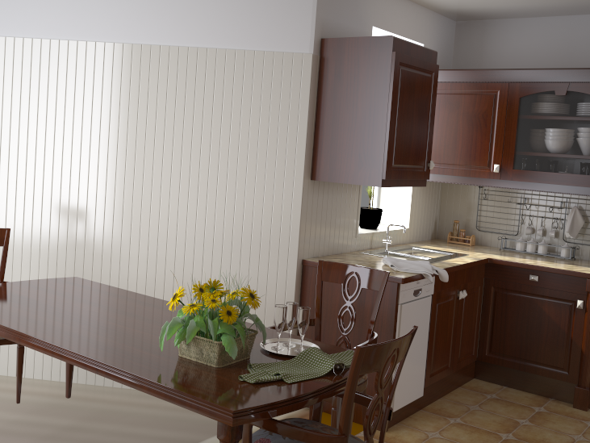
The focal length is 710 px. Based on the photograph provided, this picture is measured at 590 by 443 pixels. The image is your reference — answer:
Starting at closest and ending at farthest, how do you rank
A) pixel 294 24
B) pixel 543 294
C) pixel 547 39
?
pixel 294 24 → pixel 543 294 → pixel 547 39

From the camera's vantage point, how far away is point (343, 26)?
4.07 metres

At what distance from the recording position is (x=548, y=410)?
4333 millimetres

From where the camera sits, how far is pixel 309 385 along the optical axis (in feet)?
6.82

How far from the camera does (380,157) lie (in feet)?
12.2

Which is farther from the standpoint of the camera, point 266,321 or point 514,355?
point 514,355

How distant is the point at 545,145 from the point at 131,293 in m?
2.85

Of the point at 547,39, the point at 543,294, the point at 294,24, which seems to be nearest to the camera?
the point at 294,24

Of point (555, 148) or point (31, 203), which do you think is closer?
point (31, 203)

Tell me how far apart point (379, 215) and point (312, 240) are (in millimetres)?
871

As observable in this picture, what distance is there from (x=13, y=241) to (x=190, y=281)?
41.3 inches

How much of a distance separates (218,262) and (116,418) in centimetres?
97

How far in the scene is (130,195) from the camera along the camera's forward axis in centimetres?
395

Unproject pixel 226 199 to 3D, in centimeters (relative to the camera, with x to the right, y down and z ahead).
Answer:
(-38, -12, 393)

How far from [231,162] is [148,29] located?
2.85 feet

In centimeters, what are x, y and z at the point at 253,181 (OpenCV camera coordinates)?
(-23, -22, 392)

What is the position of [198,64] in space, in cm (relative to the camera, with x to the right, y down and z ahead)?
(-53, -87, 386)

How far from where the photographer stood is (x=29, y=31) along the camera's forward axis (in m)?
3.89

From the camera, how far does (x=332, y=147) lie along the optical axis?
12.7ft

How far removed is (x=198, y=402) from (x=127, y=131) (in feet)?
7.70

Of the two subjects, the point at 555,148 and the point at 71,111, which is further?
the point at 555,148

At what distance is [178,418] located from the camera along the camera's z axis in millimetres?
3712

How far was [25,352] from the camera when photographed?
407 cm
